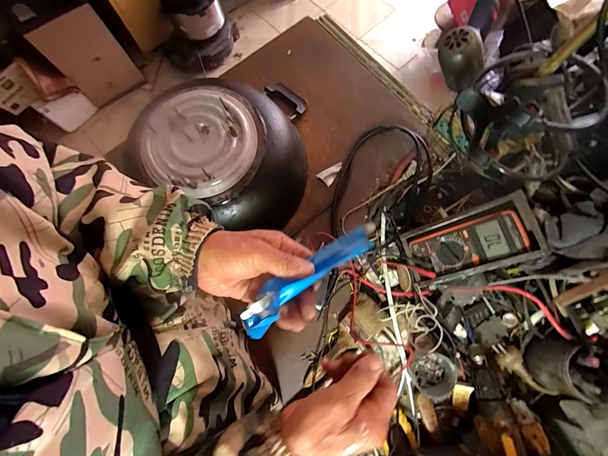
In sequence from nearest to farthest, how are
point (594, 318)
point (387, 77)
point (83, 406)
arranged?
point (83, 406)
point (594, 318)
point (387, 77)

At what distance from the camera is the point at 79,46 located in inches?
54.25

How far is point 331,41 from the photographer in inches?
28.40

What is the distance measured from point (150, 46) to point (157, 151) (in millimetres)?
1482

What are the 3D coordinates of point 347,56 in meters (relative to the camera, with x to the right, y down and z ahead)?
(0.102, -0.405, 0.709)

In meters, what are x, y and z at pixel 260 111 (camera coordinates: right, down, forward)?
(-0.080, -0.211, 0.544)

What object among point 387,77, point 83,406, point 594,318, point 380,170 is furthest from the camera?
point 387,77

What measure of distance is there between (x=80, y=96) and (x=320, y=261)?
5.973ft

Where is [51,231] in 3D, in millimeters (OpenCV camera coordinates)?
(-209, 3, 249)

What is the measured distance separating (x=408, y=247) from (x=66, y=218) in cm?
51.5

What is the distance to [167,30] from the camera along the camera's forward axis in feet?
5.028

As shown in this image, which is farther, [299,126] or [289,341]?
[299,126]

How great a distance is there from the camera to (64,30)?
1298 millimetres

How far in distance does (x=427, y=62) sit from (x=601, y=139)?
1.229 metres

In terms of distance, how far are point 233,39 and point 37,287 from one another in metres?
1.848

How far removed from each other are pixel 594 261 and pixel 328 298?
1.370ft

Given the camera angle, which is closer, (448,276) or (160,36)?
(448,276)

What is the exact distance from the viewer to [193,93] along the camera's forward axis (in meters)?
0.549

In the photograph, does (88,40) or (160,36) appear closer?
(88,40)

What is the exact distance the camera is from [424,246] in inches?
22.19

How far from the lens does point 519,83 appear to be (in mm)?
411

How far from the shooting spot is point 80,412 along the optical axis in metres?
0.196

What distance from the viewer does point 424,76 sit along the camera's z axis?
155.7 centimetres
